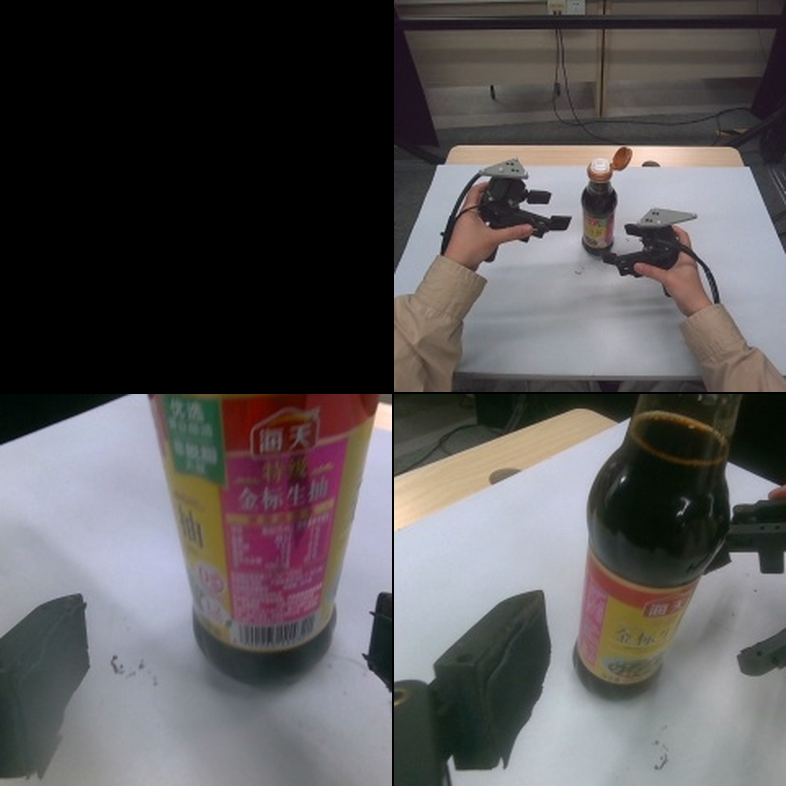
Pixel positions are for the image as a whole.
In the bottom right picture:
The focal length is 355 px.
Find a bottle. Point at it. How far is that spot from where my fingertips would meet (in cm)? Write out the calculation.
Where the fingertips would meet: pixel (674, 610), depth: about 11.2 cm
Bottle: pixel (652, 549), depth: about 14.5 cm
Ahead = object depth - fingertip depth = 14.5 - 11.2 = 3.3 cm
Right of the fingertips: about -0.6 cm
Down from the fingertips: about -2.3 cm
Total distance = sqrt(ahead^2 + right^2 + down^2) = sqrt(3.3^2 + (-0.6)^2 + (-2.3)^2) = 4.1 cm
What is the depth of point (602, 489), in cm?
14.6
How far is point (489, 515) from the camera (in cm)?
36.2
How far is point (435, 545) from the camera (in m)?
0.322
